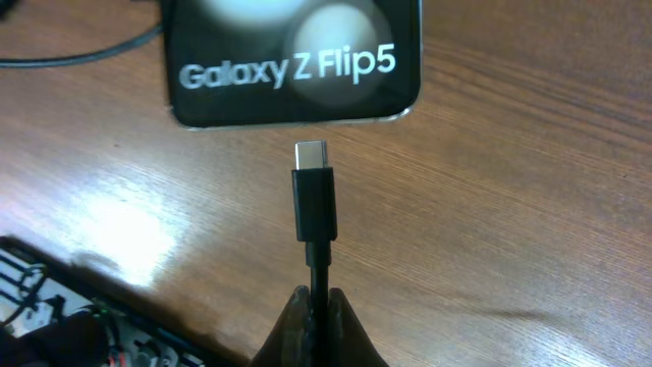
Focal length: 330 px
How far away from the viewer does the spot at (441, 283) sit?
Approx. 293mm.

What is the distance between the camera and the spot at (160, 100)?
Approx. 362mm.

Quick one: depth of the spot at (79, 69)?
Approx. 388mm.

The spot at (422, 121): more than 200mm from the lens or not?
Yes.

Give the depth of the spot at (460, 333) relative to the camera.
Approx. 290mm.

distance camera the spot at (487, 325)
Approx. 284mm.

